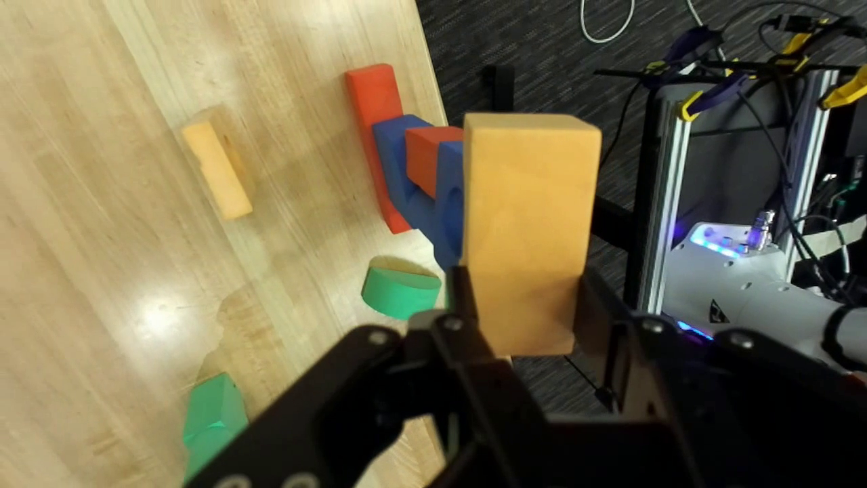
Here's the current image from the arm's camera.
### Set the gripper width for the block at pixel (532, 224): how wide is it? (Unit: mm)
roughly 42 mm

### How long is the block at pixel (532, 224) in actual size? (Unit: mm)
roughly 85 mm

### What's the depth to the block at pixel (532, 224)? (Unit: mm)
roughly 162 mm

